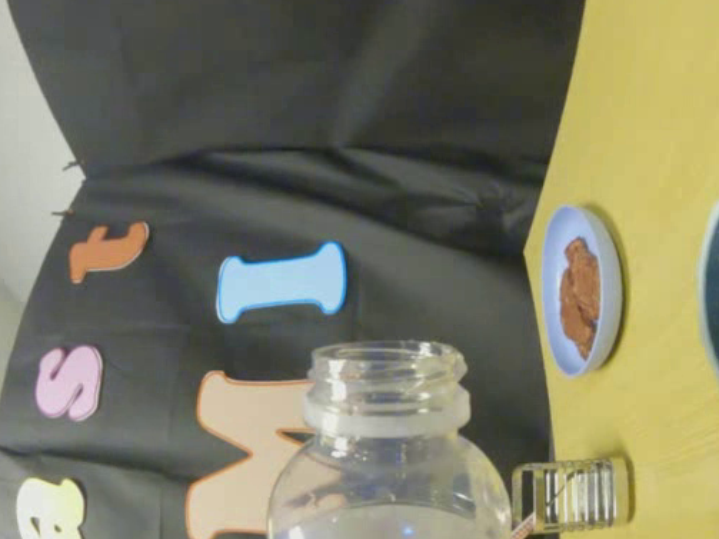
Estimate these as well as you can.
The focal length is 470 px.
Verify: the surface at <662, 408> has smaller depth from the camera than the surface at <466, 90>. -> yes
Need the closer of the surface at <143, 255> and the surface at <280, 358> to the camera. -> surface at <280, 358>
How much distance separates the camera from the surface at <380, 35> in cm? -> 95.7
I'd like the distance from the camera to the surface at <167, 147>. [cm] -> 127.5
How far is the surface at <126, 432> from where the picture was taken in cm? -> 86.0
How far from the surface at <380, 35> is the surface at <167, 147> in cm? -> 70.0
